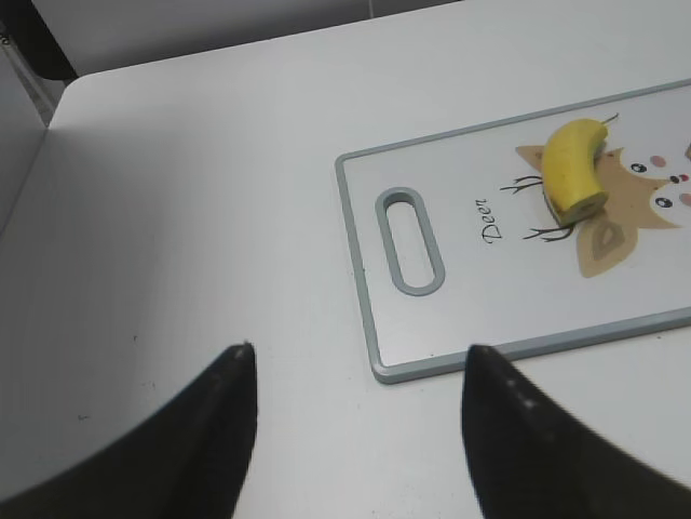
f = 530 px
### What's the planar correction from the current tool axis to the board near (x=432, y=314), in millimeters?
To line the gripper up with the board near (x=432, y=314) in its own frame, it should move 54 mm right and 100 mm down.

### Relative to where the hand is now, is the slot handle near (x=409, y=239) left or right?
The answer is right.

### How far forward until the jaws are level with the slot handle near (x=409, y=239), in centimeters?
About 28 cm along the axis.

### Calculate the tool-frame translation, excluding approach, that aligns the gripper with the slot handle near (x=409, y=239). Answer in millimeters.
The gripper should go 43 mm right and 68 mm down.

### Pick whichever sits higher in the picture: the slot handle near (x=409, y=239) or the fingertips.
In the picture, the slot handle near (x=409, y=239) appears higher than the fingertips.

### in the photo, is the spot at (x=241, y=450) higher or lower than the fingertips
In the photo, the spot at (x=241, y=450) appears lower than the fingertips.

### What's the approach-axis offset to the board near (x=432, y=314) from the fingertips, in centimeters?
Close to 22 cm.

